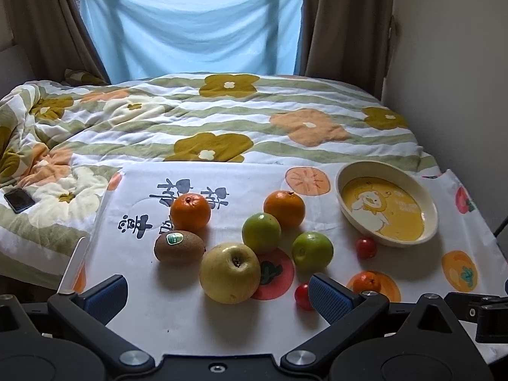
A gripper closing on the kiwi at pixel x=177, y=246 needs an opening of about 4 centimetres.
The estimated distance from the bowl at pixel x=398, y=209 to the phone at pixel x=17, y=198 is 103 centimetres.
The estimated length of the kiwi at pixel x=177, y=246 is 7 centimetres.
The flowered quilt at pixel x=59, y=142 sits 98 centimetres from the camera.
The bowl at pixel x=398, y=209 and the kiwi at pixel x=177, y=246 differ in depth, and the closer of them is the kiwi.
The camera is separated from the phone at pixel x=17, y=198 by 76 centimetres.
